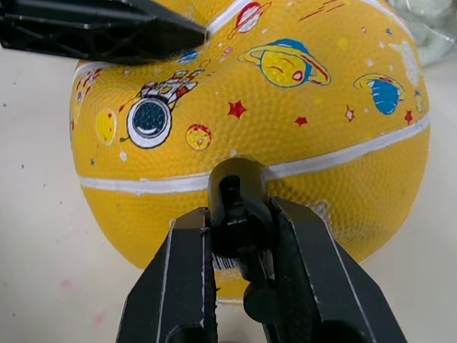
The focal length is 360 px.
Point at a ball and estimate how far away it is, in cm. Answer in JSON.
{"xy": [304, 85], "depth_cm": 11.8}
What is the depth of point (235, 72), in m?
0.12
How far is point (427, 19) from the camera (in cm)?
32.0
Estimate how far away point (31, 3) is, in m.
0.13
